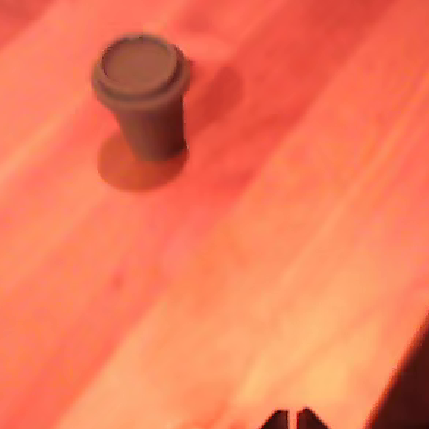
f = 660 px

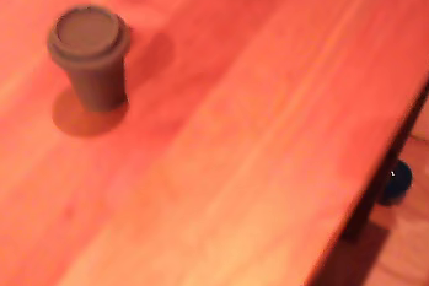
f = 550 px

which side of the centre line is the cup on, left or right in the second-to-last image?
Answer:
left
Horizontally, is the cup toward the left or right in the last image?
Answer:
left
